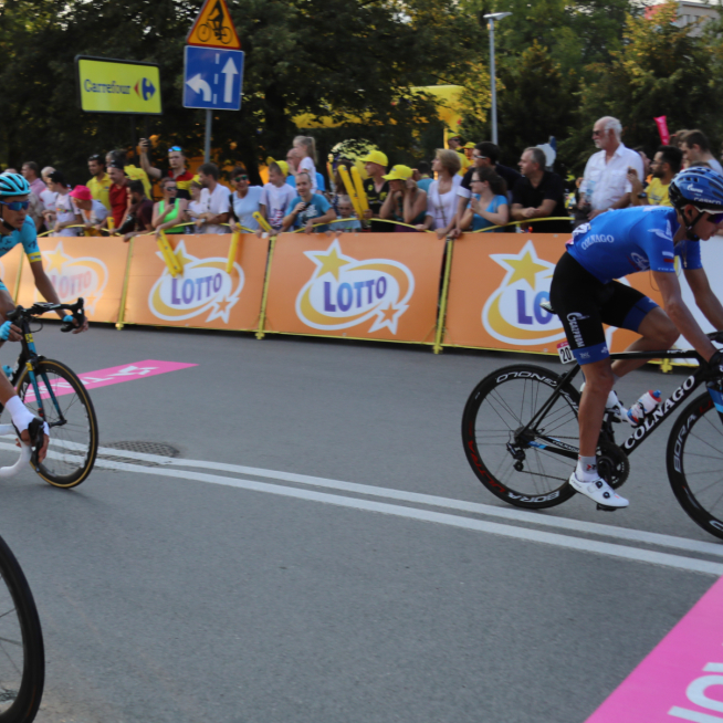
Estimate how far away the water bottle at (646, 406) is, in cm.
495.3
